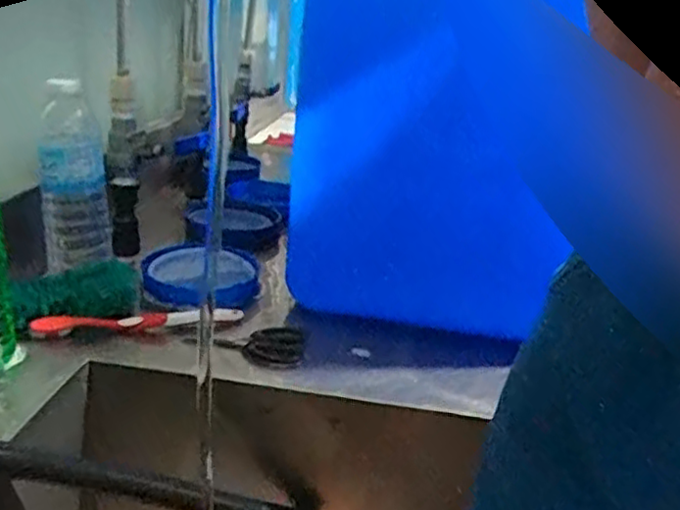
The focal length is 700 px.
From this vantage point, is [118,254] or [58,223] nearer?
[58,223]

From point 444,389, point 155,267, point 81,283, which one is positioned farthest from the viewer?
point 155,267

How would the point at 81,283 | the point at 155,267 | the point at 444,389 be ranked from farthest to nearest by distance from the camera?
1. the point at 155,267
2. the point at 81,283
3. the point at 444,389

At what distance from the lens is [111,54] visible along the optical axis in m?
1.146

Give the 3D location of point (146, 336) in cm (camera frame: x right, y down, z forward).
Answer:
(-17.4, 7.4, 62.7)

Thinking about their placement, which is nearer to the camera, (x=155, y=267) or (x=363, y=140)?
(x=363, y=140)

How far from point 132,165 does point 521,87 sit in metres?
0.405

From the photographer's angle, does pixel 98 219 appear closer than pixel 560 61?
No

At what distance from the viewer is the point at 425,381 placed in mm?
604

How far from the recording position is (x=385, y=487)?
2.678 ft

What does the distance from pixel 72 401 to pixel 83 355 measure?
4.3cm

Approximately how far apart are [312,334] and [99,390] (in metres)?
0.189

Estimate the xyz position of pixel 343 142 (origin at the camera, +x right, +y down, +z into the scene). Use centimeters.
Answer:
(0.3, -10.4, 64.2)

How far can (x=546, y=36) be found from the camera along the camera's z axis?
0.625 metres

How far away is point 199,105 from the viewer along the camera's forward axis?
99.0 cm

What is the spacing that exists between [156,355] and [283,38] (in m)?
1.488

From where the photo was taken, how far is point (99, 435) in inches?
22.46

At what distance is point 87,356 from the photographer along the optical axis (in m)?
0.589

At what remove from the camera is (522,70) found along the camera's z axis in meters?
0.631

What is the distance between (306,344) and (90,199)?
26.8 centimetres

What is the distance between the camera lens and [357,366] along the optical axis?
61.5 cm

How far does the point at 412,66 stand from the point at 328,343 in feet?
0.859

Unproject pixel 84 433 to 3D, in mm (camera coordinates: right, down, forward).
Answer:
(-207, 144, 564)
